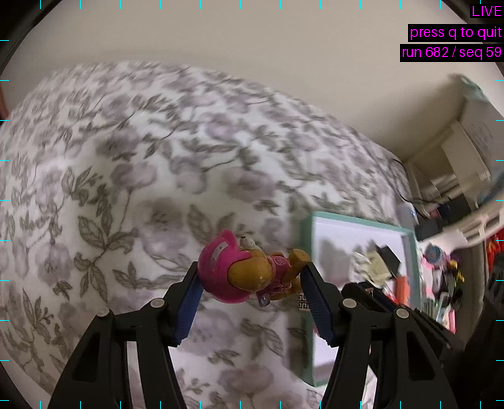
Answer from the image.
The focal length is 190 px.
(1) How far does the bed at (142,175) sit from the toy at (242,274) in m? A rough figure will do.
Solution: 0.20 m
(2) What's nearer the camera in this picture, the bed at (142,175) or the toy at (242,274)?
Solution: the toy
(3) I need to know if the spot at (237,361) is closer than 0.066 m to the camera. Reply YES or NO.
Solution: NO
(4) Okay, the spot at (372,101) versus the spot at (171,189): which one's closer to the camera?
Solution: the spot at (171,189)
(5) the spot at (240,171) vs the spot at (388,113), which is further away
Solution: the spot at (388,113)
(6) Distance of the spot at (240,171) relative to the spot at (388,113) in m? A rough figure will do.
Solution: 0.49 m
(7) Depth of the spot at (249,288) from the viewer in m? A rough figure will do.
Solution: 0.09 m
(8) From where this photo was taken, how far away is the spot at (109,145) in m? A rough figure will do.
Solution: 0.22 m
